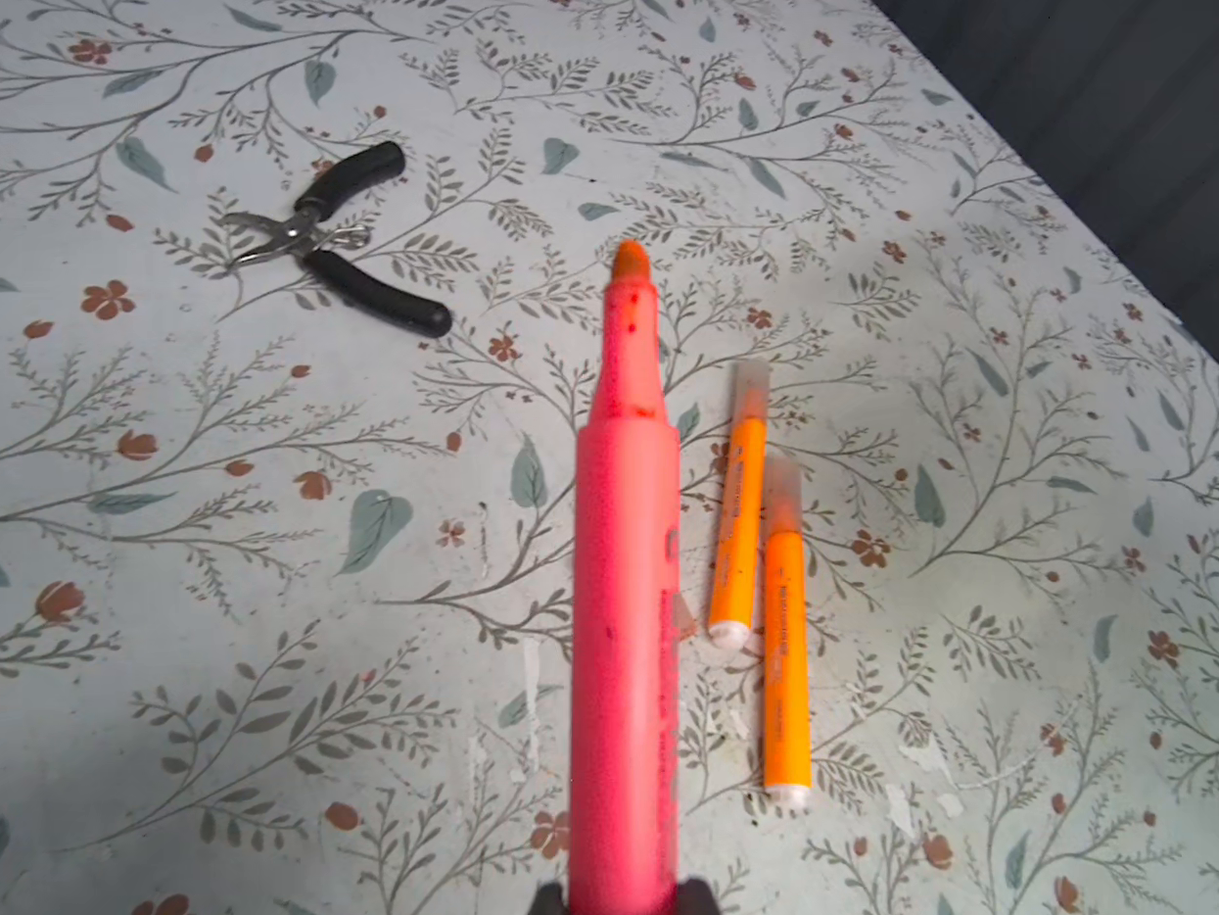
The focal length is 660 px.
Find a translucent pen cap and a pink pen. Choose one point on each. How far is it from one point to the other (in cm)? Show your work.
Translucent pen cap: pixel (784, 471), depth: about 29.2 cm
Pink pen: pixel (621, 879), depth: about 8.4 cm
Gap in the image plane: about 10.0 cm
Depth gap = 29.2 - 8.4 = 20.8 cm
Straight-line distance = sqrt(gap in the image plane^2 + depth gap^2) = sqrt(10.0^2 + 20.8^2) = 23.1 cm
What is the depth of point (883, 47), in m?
0.523
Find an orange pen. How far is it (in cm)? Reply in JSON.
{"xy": [731, 598], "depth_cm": 25.0}
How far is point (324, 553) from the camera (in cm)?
22.4
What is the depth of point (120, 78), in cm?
28.4
